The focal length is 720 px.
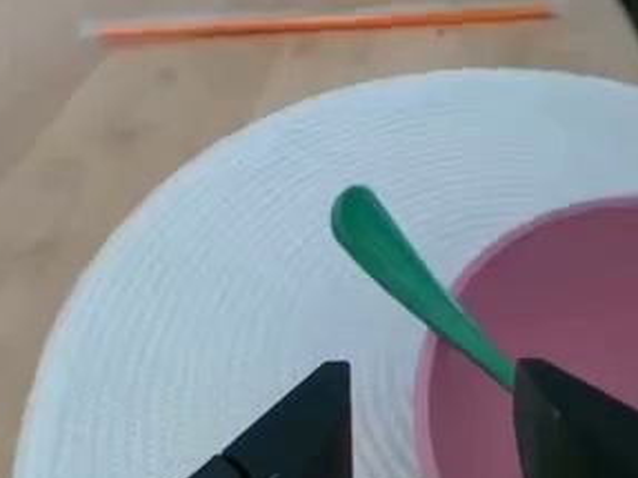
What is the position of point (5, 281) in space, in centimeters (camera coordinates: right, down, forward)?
(-12.5, 1.7, 29.5)

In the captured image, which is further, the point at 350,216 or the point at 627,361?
the point at 627,361

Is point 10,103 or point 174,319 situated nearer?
point 174,319

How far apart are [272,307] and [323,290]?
0.02 metres

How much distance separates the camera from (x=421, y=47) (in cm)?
40.5

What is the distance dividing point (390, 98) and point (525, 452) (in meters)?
0.29

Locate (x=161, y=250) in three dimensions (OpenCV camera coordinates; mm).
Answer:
(-64, 5, 300)

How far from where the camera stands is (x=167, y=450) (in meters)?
0.24

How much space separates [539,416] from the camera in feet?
0.30

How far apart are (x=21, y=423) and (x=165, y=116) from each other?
17.4 centimetres

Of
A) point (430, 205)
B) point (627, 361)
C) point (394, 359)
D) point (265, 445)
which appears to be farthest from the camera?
point (430, 205)

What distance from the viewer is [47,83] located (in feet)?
1.28

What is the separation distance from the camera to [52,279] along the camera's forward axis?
11.63 inches

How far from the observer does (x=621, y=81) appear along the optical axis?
0.38 metres

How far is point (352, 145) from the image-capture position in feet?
1.13

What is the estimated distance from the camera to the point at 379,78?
38.5 cm

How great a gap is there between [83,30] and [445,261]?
265 millimetres

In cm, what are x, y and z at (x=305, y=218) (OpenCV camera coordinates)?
(-0.5, -0.8, 31.1)

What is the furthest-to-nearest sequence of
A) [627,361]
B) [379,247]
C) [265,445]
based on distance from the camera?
[627,361] > [379,247] > [265,445]

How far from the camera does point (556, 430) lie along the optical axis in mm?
86

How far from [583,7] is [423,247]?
23.1cm

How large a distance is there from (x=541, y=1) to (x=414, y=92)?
0.13 meters

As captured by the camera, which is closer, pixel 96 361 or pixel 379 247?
pixel 379 247
